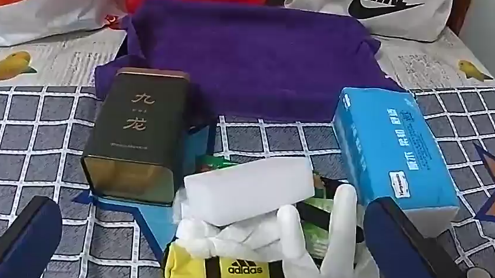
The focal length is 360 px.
**Question:** Shifting the white foam block seen at (250, 188) which way, left or right in the camera view, would widen the horizontal gap between it and the blue tissue pack?
**Answer:** left

**Question:** In standard image pixel coordinates, would the check x(the blue tissue pack) > x(the white foam block seen at (250, 188)) pass?
**Answer:** yes

**Question:** If a grasp were aimed at the exact centre of this view, on which side of the gripper would the dark tin seen at (137, 138) be, right or left?
**Answer:** left

**Question:** Would rotating the camera to the left push the dark tin seen at (137, 138) further from the centre of view?
**Answer:** no

